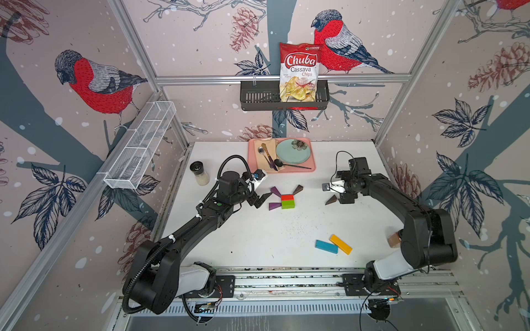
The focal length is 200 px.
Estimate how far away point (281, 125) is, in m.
1.196
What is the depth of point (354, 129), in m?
1.217
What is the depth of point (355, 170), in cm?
73.4
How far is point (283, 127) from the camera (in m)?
1.195
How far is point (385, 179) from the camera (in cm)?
64.4
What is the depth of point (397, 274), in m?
0.571
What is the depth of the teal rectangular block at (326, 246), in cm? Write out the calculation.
Actual size ≈ 9.0 cm
Edges: (315, 243), (337, 249)
Apparent size = √((337 − 315)² + (249 − 243)²) = 23 px
Depth = focal length × actual size / apparent size = 200 × 9.0 / 23 = 78.3 cm
